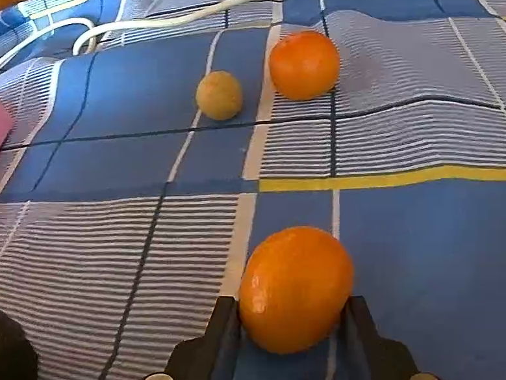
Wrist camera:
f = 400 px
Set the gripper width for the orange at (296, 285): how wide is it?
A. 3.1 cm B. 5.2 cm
A
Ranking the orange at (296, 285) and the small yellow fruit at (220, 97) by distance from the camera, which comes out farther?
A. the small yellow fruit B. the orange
A
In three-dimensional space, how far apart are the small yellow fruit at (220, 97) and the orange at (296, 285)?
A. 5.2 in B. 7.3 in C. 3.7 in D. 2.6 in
A
